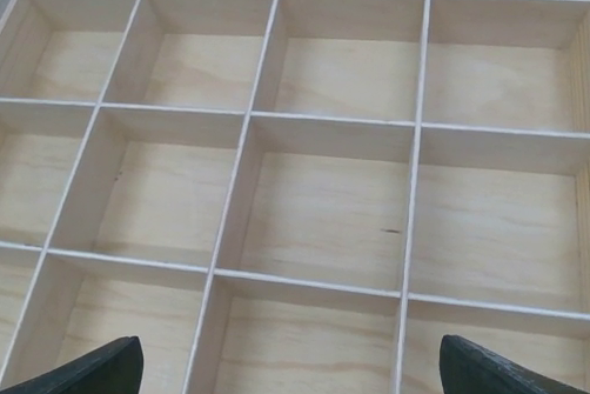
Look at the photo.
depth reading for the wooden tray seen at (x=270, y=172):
36.9 cm
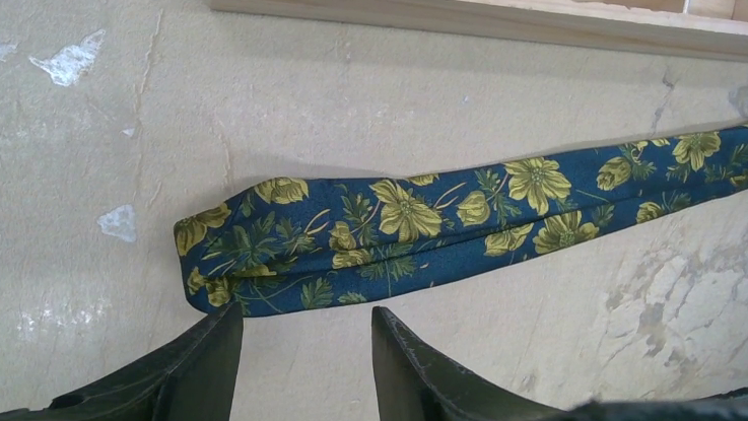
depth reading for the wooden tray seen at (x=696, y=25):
21.6 cm
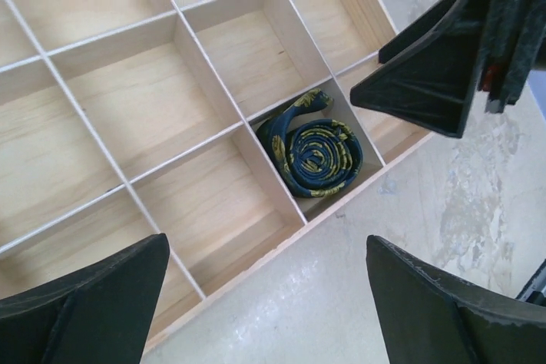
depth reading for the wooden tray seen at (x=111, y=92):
29.5 cm
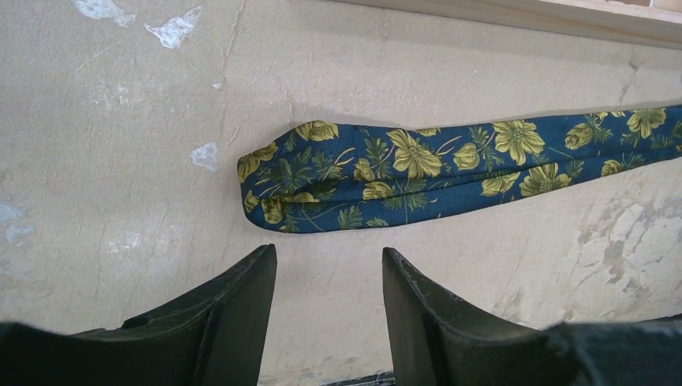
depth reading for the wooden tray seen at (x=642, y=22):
22.7 cm
